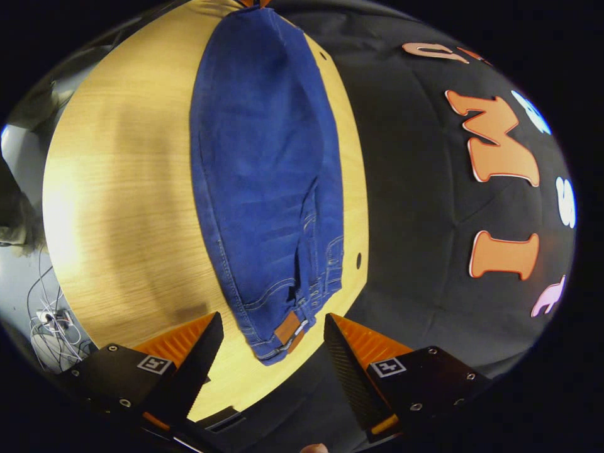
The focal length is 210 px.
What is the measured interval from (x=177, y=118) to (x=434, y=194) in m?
0.667

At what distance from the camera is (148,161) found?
0.327 feet

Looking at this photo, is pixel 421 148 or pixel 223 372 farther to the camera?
pixel 421 148

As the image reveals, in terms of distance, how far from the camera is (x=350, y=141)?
1.877 feet

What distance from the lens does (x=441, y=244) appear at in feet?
1.773

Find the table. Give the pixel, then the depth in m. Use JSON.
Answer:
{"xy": [120, 220], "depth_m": 0.085}

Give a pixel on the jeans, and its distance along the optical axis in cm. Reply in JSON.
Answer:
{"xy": [265, 176], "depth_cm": 19.6}

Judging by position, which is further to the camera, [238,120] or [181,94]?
[238,120]

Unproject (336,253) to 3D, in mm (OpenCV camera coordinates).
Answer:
(67, 58, 374)

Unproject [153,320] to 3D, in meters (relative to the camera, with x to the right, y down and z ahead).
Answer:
(-0.102, 0.077, 0.099)

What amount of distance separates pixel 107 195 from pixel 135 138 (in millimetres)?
49

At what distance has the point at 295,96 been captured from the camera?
239 millimetres

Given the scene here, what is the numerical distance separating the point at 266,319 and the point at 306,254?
0.349 ft

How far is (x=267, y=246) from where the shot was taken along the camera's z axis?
0.197 m

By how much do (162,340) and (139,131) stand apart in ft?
0.509

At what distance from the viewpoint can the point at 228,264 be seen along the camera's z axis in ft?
0.514

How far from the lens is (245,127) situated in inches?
6.81

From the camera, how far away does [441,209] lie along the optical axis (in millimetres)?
526

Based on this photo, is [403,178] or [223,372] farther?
[403,178]
